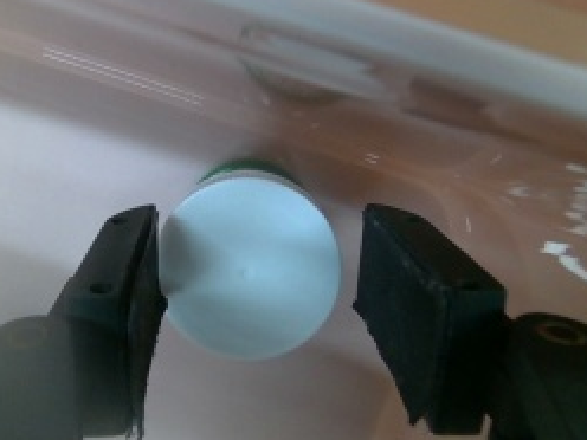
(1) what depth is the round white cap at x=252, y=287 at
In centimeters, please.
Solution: 9.1
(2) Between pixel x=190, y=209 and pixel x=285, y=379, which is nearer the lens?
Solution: pixel x=190, y=209
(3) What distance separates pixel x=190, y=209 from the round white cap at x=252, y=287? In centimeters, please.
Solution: 1.7
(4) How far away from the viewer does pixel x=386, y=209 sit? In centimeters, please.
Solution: 10.5
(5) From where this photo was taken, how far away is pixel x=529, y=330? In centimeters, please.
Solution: 7.4
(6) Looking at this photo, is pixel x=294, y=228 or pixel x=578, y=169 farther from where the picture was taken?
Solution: pixel x=578, y=169
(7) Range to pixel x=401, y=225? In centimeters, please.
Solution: 9.6
